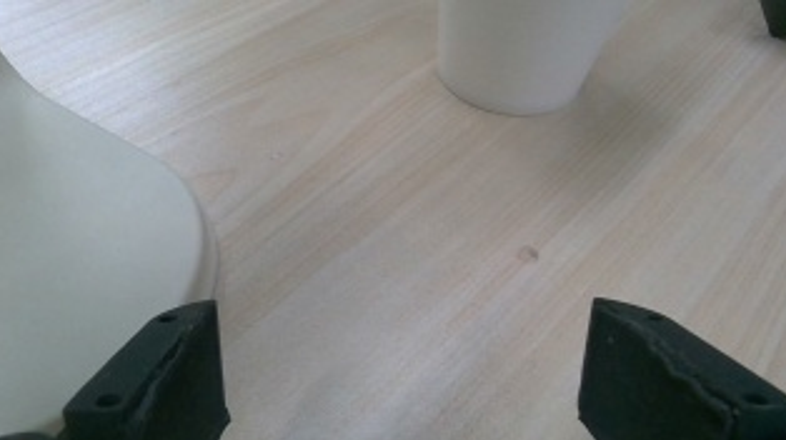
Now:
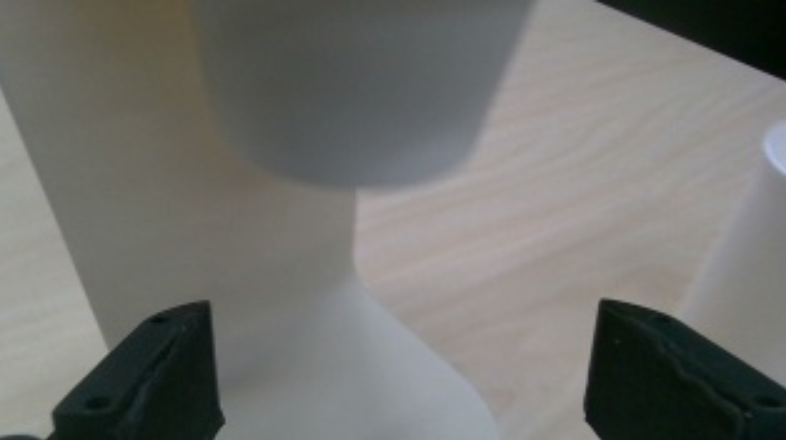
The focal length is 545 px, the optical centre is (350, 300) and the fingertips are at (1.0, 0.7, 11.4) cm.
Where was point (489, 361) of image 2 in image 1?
[210, 141]
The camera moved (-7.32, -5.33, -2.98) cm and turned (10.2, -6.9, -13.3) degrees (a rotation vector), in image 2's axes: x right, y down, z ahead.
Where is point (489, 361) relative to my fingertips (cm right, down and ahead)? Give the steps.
In image 1: (210, 141)
Lens distortion: small
Corrected for the turn = (210, 141) rotated by (-10.2, 6.9, 13.3) degrees = (309, 225)
Parallax in x = 309 − 489 = -180 px
Pixels from centre = 309 − 350 = -41 px
Depth = (focal length × move right − pixels from centre × move ahead) ÷ parallax = (545 × (-7.32) − (-41) × (-2.98)) ÷ (-180) = (-3989.4 − 122.18) ÷ (-180) = -4111.58 ÷ (-180) = 22.8 cm
Right of the camera = (x − centre x) × depth ÷ focal length = (489 − 350) × 22.8 ÷ 545 = 5.8 cm
Down from the camera = (y − centre y) × depth ÷ focal length = (361 − 300) × 22.8 ÷ 545 = 2.6 cm
Offset = (right, down, depth) − fingertips = (5.8, 2.6, 22.8) − (1.0, 0.7, 11.4) = (4.8, 1.9, 11.4) cm
Between the fingers? no
